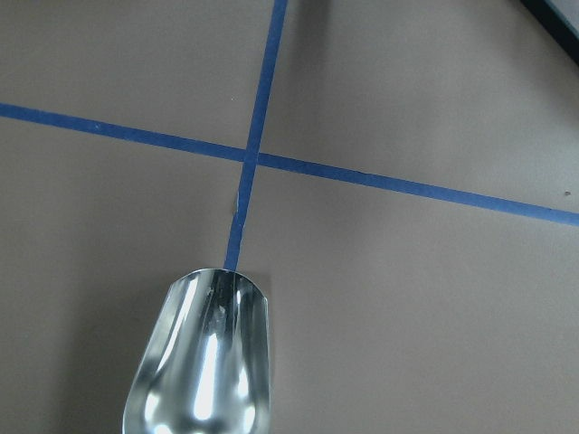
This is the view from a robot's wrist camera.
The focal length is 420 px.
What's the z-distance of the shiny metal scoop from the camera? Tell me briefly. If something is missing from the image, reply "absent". It's roughly 29.5 centimetres from the lens.
